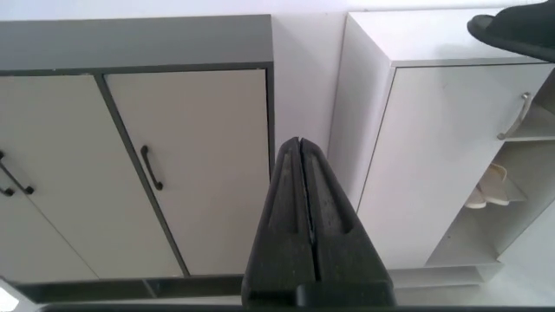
1. So how far away from us is pixel column 545, row 264 in this picture? No need to be exact.
74 centimetres
2. Check if pixel column 81, row 121 is closer to camera than pixel column 148, row 199. Yes or no?
Yes
3. Answer this for the image: pixel column 378, row 208 closer to the camera than pixel column 180, row 125? Yes or no?
No
